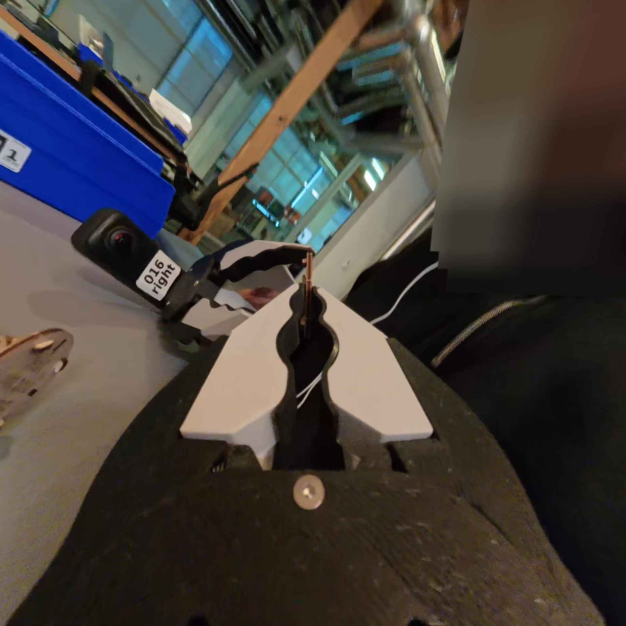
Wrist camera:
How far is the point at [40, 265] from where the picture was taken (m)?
0.22 m
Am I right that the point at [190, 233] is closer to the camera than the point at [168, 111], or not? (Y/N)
N
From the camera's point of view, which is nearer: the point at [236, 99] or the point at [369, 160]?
the point at [369, 160]
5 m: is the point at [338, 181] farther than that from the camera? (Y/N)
N
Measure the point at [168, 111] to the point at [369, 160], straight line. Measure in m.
2.71 m
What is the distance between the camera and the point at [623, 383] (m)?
0.17 m
